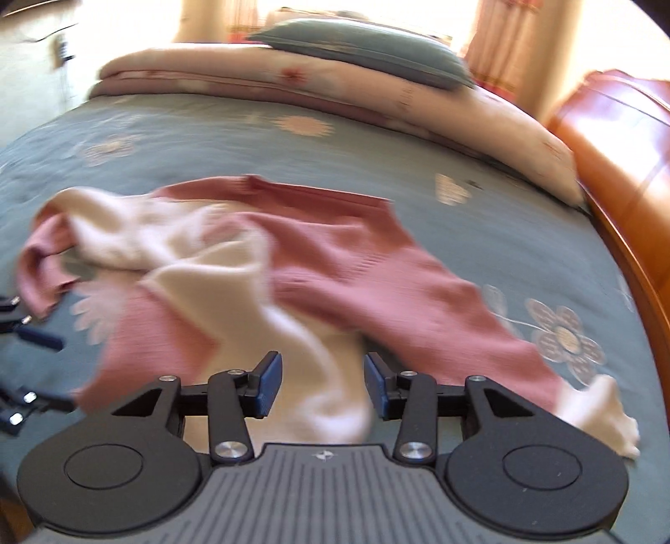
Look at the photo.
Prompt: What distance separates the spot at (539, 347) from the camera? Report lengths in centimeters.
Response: Around 33.1 cm.

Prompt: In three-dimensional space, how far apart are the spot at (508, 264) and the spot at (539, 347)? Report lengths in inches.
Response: About 6.2 in, straight-line.

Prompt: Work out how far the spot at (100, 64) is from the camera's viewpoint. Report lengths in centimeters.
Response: About 120.9 cm.

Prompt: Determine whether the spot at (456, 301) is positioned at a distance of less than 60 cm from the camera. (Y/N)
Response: Y.

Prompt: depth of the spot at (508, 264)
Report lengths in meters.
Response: I'd estimate 0.439 m.

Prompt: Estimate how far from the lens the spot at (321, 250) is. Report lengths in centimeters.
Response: Roughly 31.9 cm.

